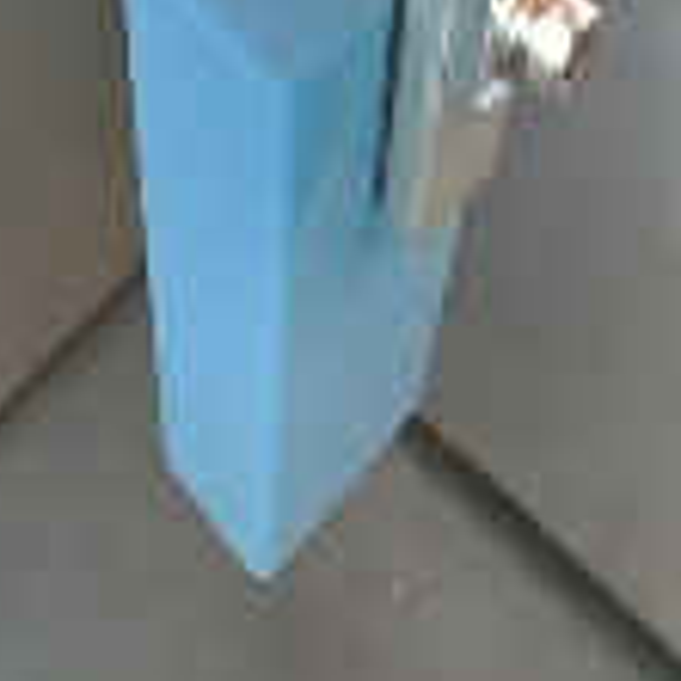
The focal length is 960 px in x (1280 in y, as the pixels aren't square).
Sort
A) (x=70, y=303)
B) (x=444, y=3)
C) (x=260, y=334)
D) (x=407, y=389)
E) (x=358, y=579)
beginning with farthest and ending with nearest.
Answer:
(x=70, y=303)
(x=358, y=579)
(x=407, y=389)
(x=260, y=334)
(x=444, y=3)

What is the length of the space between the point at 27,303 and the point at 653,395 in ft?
0.70

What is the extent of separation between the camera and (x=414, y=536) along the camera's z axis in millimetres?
333

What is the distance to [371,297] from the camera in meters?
0.16

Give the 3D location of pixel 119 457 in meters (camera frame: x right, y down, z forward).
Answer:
(-0.078, 0.031, 0.334)

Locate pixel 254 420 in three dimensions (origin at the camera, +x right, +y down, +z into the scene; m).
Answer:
(-0.015, 0.010, 0.162)

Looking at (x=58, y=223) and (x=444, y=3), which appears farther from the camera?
(x=58, y=223)

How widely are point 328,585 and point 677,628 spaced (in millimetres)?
110

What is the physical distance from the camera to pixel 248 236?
13.5cm

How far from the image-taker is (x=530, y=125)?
1.078ft

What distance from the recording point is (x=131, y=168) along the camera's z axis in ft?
1.18

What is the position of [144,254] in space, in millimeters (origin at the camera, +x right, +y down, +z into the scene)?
(-76, -25, 366)

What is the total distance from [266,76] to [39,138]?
242 mm

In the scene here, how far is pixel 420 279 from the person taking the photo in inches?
6.83

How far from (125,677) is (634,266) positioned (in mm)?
189

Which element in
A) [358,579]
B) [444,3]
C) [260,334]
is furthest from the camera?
[358,579]

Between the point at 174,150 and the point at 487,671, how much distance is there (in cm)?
21.3

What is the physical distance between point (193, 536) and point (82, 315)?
3.00 inches

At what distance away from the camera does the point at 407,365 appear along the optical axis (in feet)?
0.63

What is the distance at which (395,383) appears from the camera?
193 millimetres

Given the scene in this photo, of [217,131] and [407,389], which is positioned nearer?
[217,131]

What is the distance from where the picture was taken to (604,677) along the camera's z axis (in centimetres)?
31.6

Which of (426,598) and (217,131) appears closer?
(217,131)
